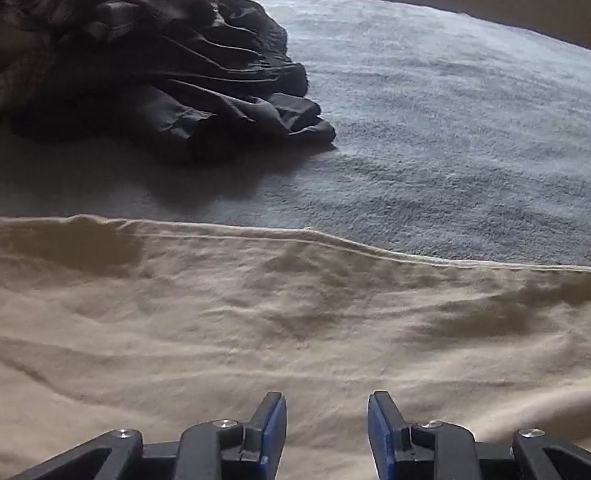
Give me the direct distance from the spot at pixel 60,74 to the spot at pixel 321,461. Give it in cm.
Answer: Around 40.1 cm.
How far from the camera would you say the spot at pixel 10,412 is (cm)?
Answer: It's roughly 18.6 cm from the lens.
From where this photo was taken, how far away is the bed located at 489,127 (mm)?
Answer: It's about 437 mm away.
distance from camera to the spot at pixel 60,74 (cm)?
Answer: About 38.4 cm.
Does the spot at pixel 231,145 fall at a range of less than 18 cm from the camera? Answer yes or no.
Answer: No
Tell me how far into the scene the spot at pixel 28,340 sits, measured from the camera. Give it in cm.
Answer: The depth is 21.9 cm.
